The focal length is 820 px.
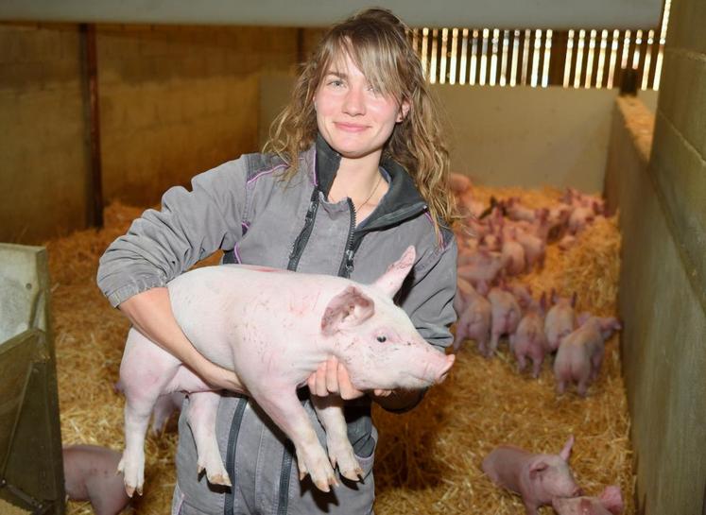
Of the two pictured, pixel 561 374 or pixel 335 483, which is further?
pixel 561 374

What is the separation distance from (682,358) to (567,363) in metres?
1.90

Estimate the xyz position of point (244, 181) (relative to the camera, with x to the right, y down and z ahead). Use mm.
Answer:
(-247, -172, 1859)

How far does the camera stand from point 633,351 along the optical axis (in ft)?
13.6

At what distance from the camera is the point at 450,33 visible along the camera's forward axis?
10320 mm

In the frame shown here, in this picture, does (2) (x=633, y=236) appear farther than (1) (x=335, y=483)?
Yes

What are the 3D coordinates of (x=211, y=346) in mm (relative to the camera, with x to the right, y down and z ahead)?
(-296, 185, 1705)

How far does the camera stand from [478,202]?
8.09 metres

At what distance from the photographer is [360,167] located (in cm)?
192

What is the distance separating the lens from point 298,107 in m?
2.01

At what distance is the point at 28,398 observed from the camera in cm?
254

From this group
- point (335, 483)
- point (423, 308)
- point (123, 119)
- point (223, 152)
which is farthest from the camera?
point (223, 152)

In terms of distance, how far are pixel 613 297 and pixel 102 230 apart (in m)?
3.99

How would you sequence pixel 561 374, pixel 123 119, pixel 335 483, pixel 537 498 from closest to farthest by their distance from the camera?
pixel 335 483, pixel 537 498, pixel 561 374, pixel 123 119

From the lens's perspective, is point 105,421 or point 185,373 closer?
point 185,373

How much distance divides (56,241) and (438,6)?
409cm

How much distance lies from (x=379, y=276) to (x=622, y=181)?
5.13 metres

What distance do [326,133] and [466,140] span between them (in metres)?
7.46

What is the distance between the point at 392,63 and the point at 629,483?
2471 millimetres

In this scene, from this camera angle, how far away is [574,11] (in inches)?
117

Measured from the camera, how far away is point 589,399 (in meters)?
4.38

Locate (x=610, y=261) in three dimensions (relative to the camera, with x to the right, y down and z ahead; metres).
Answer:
(1.80, 0.03, 5.72)

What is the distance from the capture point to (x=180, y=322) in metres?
1.73
